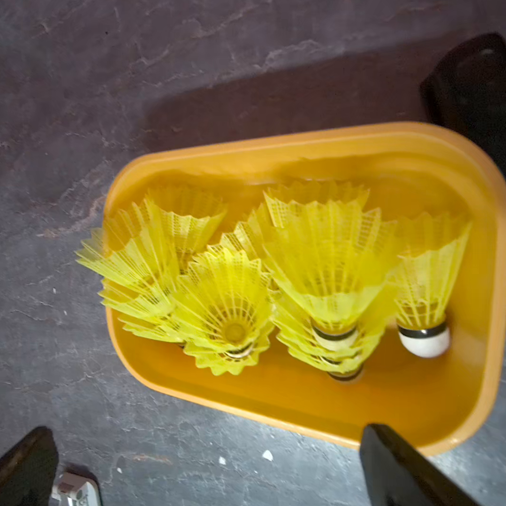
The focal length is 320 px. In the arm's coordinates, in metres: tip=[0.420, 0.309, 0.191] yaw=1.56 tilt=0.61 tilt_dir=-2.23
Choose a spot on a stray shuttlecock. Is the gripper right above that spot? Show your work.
Stray shuttlecock: at (224, 302)
Spot straight below the gripper: (296, 341)
Error right in the image ≈ -0.052 m
Error up in the image ≈ 0.013 m
Image right, in the arm's axes = (cos(yaw), sin(yaw)) = (cos(1.56), sin(1.56)) = (0.011, 1.000)
Image up, in the arm's axes = (-sin(yaw), cos(yaw)) = (-1.000, 0.011)
Move = error right × image right + error up × image up = -0.052 × (0.011, 1.000) + 0.013 × (-1.000, 0.011) = (-0.014, -0.052) m
New position = tip + move = (0.420, 0.309) + (-0.014, -0.052) = (0.406, 0.257) m
Length of the move = √((-0.014)² + (-0.052)²) = 0.054 m
Lined up (within 0.02 m)? 0.054 ≥ 0.02, so no
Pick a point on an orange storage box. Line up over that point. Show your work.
Orange storage box: at (423, 170)
Spot straight below the gripper: (296, 341)
Error right in the image ≈ 0.058 m
Error up in the image ≈ 0.092 m
Image right, in the arm's axes = (cos(yaw), sin(yaw)) = (cos(1.56), sin(1.56)) = (0.011, 1.000)
Image up, in the arm's axes = (-sin(yaw), cos(yaw)) = (-1.000, 0.011)
Move = error right × image right + error up × image up = 0.058 × (0.011, 1.000) + 0.092 × (-1.000, 0.011) = (-0.091, 0.059) m
New position = tip + move = (0.420, 0.309) + (-0.091, 0.059) = (0.329, 0.368) m
Length of the move = √((-0.091)² + 0.059²) = 0.108 m
Already lined up (within 0.02 m)? 0.108 ≥ 0.02, so no
